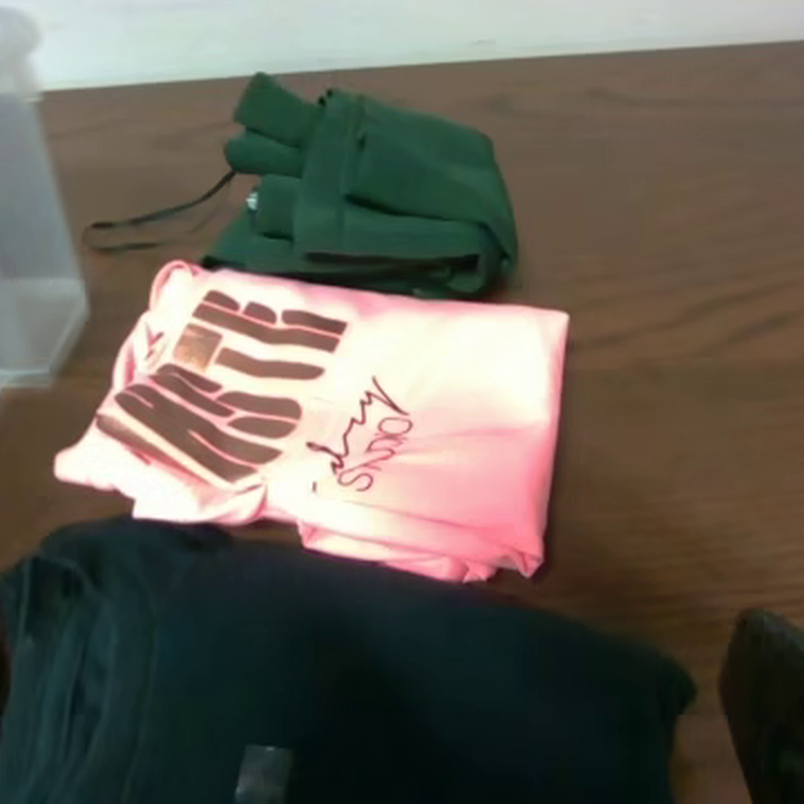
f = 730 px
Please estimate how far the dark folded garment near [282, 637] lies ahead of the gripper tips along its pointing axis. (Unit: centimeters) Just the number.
8.9

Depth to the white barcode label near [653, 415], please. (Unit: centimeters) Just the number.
white barcode label not found

